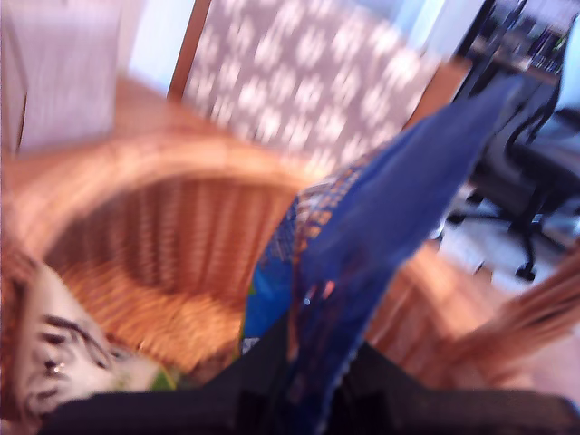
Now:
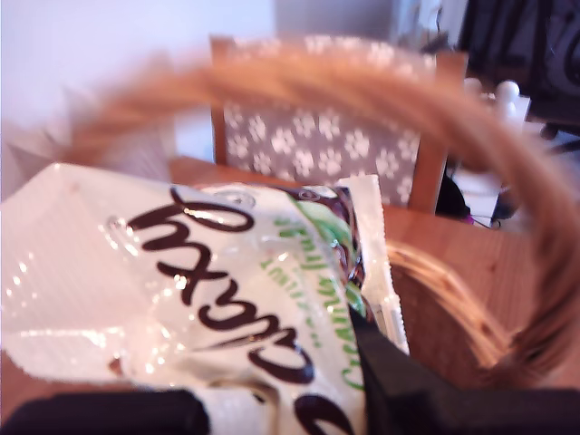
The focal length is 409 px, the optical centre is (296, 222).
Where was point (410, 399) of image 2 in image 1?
on the gripper
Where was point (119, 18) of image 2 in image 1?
out of view
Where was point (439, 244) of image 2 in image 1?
hidden
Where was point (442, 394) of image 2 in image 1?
on the gripper
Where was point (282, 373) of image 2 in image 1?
moved
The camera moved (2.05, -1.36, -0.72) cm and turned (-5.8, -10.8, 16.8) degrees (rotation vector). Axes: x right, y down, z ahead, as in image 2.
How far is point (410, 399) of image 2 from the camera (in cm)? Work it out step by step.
In image 1: it moves with the camera, so can't triangulate
Depth by eye ≈ 6.6 cm
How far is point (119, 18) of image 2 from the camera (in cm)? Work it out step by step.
In image 1: out of view, so can't triangulate
Depth by eye ≈ 50.2 cm
